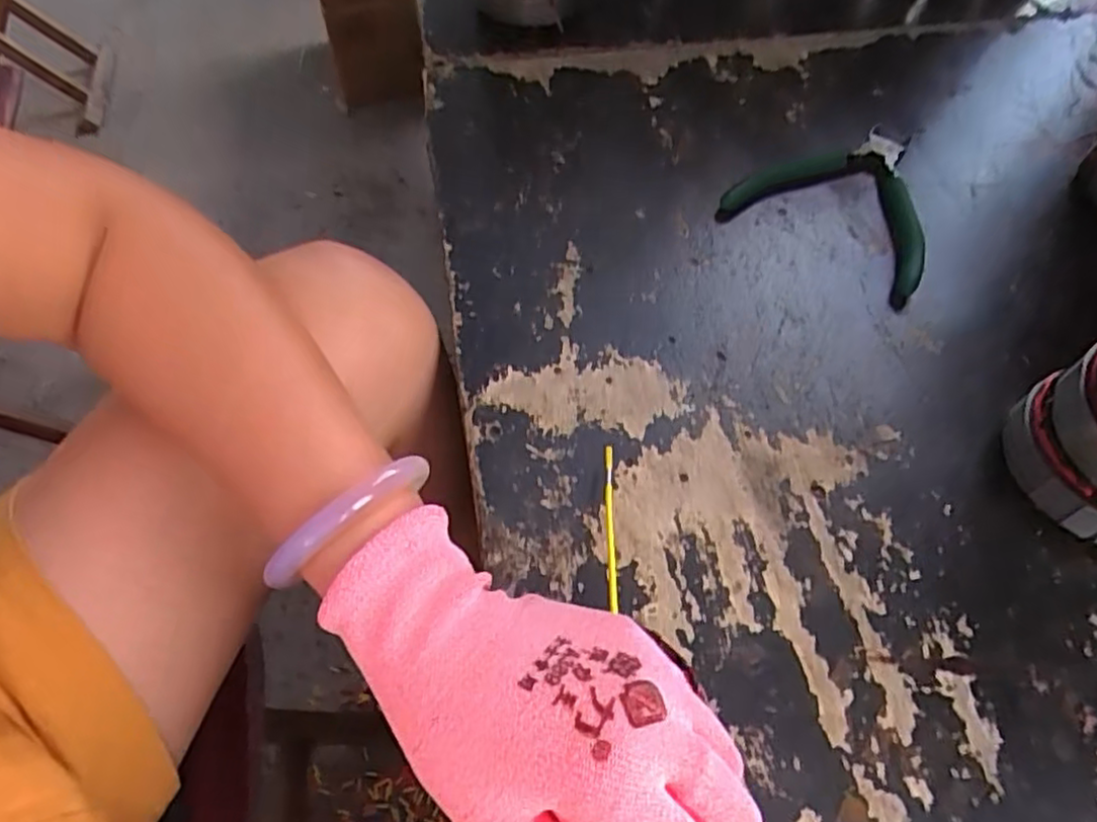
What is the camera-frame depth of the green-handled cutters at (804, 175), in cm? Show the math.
Edge pixels: (726, 190), (918, 287)
Real size across the view: about 14.2 cm
Size in pixels = sqrt((918 - 726)^2 + (287 - 190)^2) = 215 px
Focal length: about 700 px
Depth = focal length * real size / size in pixels = 700 * 14.2 / 215 = 46.2 cm
